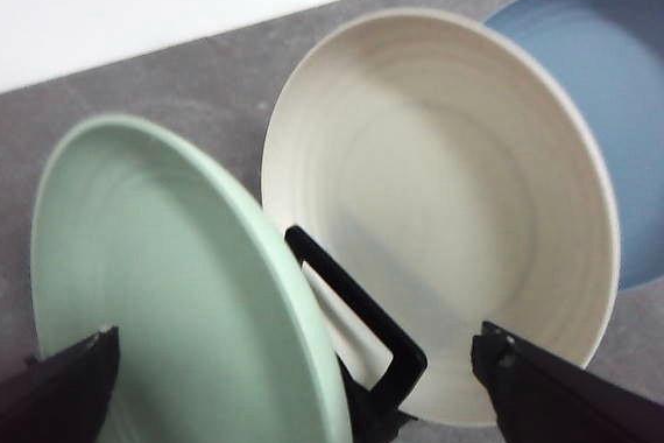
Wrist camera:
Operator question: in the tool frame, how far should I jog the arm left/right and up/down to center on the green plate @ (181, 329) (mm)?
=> Shift 51 millimetres left and 47 millimetres down.
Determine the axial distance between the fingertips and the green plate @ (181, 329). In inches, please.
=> Still 3.4 inches.
